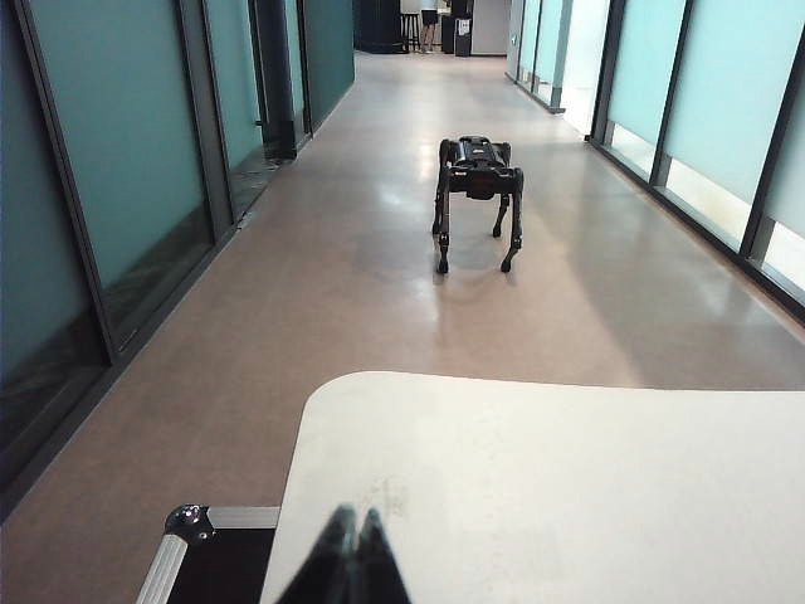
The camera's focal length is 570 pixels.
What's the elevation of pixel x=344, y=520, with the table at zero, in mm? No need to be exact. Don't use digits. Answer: Zero millimetres
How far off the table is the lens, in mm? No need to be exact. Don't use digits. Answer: Two hundred forty-five millimetres
